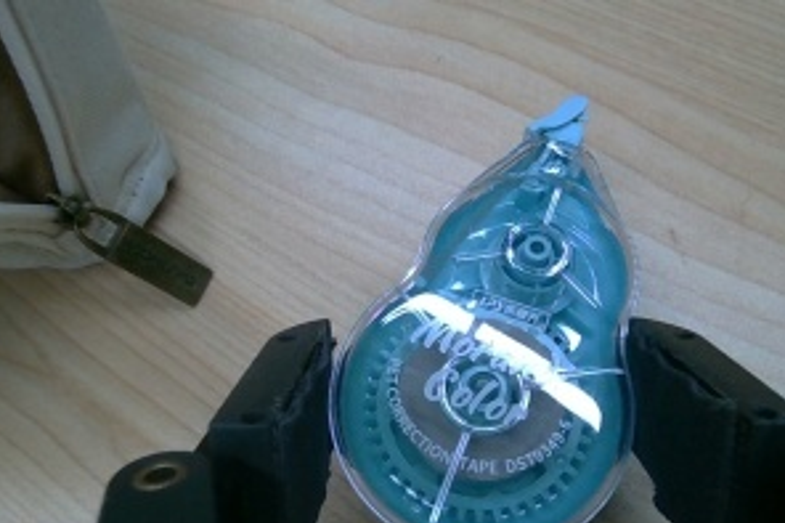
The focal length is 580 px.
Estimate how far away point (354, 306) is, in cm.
13.1
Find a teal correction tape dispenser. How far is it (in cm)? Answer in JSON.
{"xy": [481, 404], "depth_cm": 7.9}
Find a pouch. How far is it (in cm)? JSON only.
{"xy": [22, 165], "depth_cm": 10.6}
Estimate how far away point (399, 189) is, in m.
0.141
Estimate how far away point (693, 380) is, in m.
0.076
